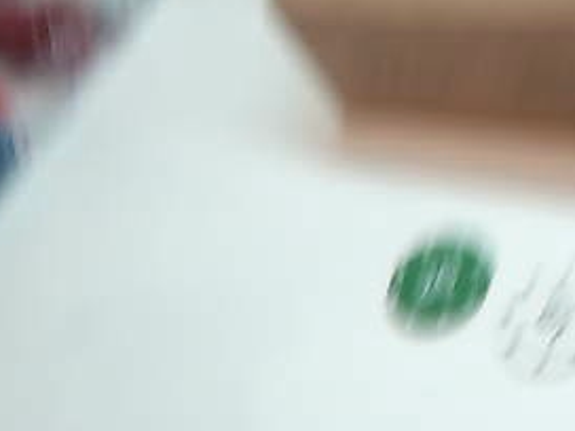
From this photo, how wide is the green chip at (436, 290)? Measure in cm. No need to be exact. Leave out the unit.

4

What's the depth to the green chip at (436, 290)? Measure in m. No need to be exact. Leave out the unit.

0.34

